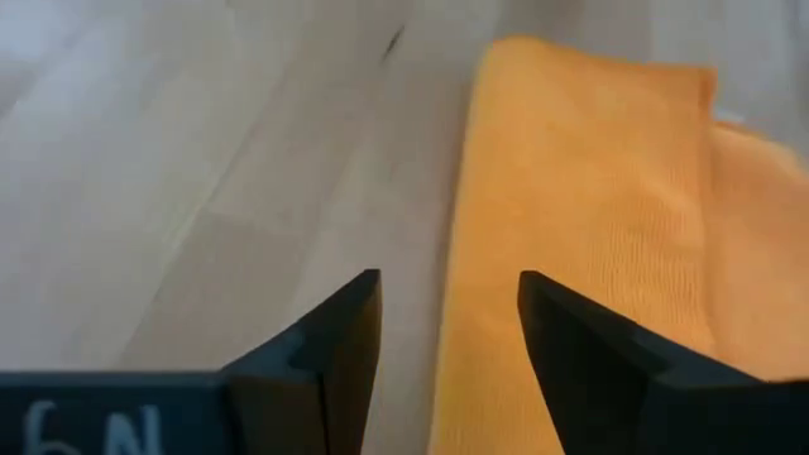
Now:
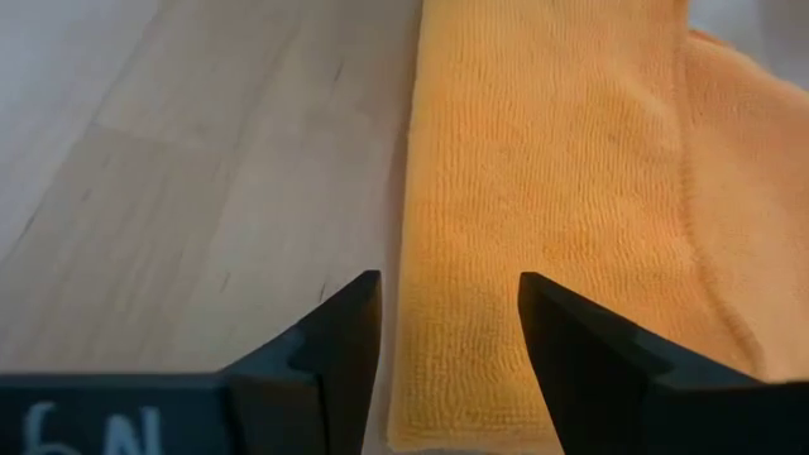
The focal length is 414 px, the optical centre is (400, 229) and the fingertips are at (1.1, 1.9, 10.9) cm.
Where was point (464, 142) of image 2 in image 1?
[495, 236]
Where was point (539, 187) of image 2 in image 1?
[564, 276]
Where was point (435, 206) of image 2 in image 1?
[470, 293]
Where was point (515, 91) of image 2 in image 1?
[540, 187]
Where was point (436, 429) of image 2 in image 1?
out of view
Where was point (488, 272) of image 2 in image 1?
[513, 353]
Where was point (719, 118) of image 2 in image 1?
[747, 209]
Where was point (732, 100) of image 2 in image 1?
[760, 192]
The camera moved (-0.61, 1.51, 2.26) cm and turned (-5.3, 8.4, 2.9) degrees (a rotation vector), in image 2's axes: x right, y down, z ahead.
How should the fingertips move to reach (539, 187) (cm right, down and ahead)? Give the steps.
Match in image 1: (564, 276)
Lens distortion: small
With the camera's turn undone = (564, 276) rotated by (5.3, -8.4, -2.9) degrees = (498, 230)
Shift in y = 230 − 187 = 43 px
Pixels from centre = 230 − 229 = 1 px
Depth = (focal length × move down − pixels from centre × move ahead) / shift = (414 × 1.51 − 1 × 2.26) / 43 = (625.14 − 2.26) / 43 = 622.88 / 43 = 14.5 cm
Right of the camera = (x − centre x) × depth / focal length = (539 − 400) × 14.5 / 414 = 4.9 cm
Down from the camera = (y − centre y) × depth / focal length = (187 − 229) × 14.5 / 414 = -1.5 cm
Offset = (right, down, depth) − fingertips = (4.9, -1.5, 14.5) − (1.1, 1.9, 10.9) = (3.8, -3.4, 3.6) cm
Between the fingers? no
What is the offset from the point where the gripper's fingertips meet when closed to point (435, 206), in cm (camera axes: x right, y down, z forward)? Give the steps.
Match in image 1: (470, 293)
Lens distortion: small
With the camera's turn undone = (470, 293) rotated by (5.3, -8.4, -2.9) degrees = (410, 252)
Shift in y = 252 − 206 = 46 px
Pixels from centre = 252 − 229 = 23 px
Depth = (focal length × move down − pixels from centre × move ahead) / shift = (414 × 1.51 − 23 × 2.26) / 46 = (625.14 − 51.98) / 46 = 573.16 / 46 = 12.5 cm
Right of the camera = (x − centre x) × depth / focal length = (435 − 400) × 12.5 / 414 = 1.1 cm
Down from the camera = (y − centre y) × depth / focal length = (206 − 229) × 12.5 / 414 = -0.7 cm
Offset = (right, down, depth) − fingertips = (1.1, -0.7, 12.5) − (1.1, 1.9, 10.9) = (0.0, -2.6, 1.6) cm
Between the fingers? no
